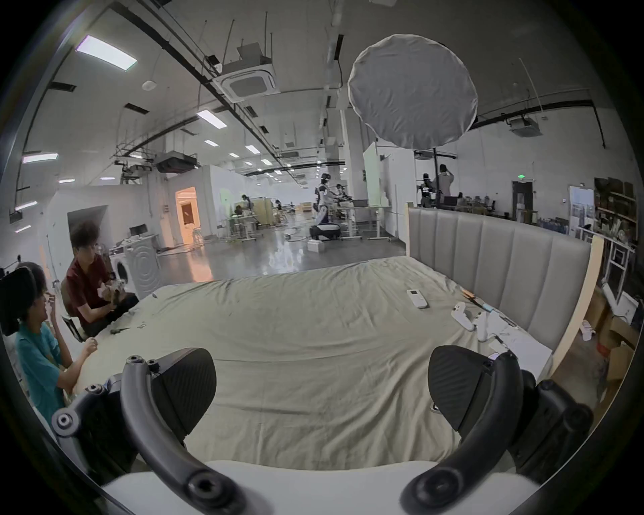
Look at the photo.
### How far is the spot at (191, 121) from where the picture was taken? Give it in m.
The spot at (191, 121) sits about 3.379 meters away.

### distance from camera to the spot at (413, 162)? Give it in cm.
Around 235.4 centimeters.

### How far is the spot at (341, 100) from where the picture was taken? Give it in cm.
Around 373.0 centimeters.

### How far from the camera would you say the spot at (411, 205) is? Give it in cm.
Close to 119.1 centimeters.

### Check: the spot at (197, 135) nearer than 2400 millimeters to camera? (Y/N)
N

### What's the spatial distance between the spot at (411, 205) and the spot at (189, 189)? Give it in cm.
approx 777.6 centimeters

